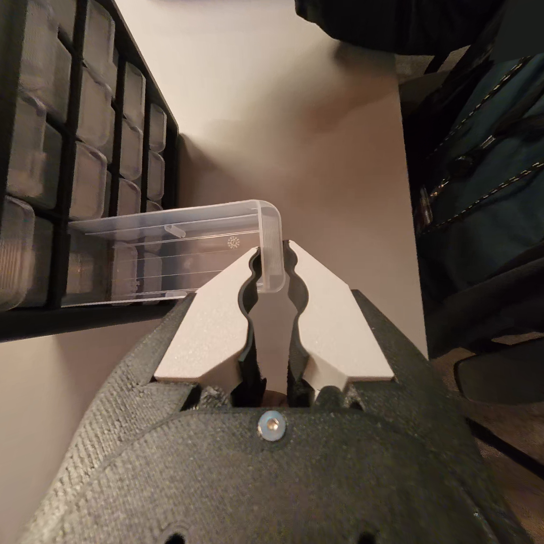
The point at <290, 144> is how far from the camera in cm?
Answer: about 32.9 centimetres
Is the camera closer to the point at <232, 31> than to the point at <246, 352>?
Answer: nope
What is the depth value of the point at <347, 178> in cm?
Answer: about 32.4 centimetres
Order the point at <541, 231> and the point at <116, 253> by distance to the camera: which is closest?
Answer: the point at <116, 253>
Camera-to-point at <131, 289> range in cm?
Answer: about 19.0 centimetres
